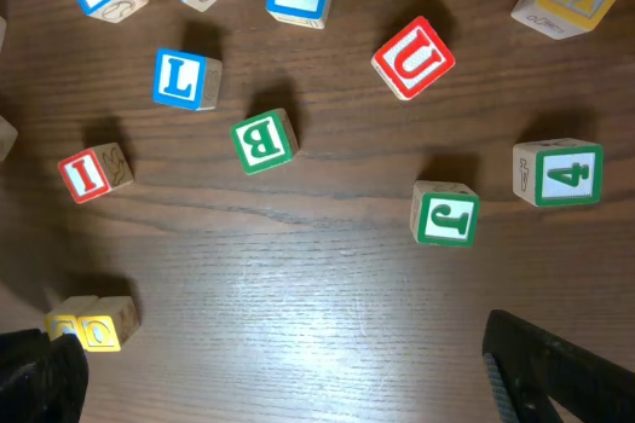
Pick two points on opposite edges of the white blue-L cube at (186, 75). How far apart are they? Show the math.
Actual size ≈ 3.0 cm
Edge pixels: (181, 108), (191, 54)
Size in pixels = √((191 - 181)² + (108 - 54)²) = 55 px
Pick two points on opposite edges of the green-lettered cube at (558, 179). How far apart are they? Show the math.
Actual size ≈ 3.5 cm
Edge pixels: (558, 139), (558, 206)
Size in pixels = 206 - 139 = 67 px
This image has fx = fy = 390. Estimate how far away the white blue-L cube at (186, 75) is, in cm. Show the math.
Distance = focal length × actual size / size in pixels = 390 × 3.0 / 55 = 21.3 cm
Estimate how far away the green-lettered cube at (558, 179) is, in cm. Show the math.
Distance = focal length × actual size / size in pixels = 390 × 3.5 / 67 = 20.4 cm
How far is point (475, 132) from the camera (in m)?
0.228
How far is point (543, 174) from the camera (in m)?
0.200
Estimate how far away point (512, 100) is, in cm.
21.9
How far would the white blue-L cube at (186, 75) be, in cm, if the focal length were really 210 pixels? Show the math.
Distance = focal length × actual size / size in pixels = 210 × 3.0 / 55 = 11.5 cm
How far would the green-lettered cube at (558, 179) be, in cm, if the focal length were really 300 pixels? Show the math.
Distance = focal length × actual size / size in pixels = 300 × 3.5 / 67 = 15.7 cm
